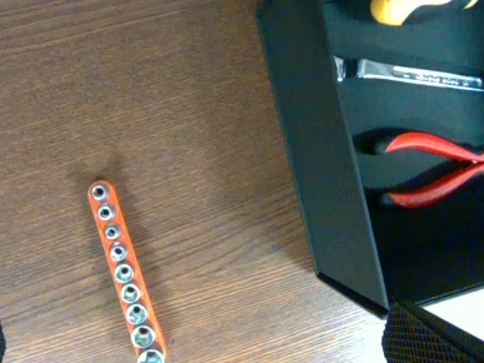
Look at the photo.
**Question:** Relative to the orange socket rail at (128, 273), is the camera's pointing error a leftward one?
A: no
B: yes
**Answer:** A

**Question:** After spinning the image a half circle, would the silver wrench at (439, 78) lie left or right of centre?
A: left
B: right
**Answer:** A

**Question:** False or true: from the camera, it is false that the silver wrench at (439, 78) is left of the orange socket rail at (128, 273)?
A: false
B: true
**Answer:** B

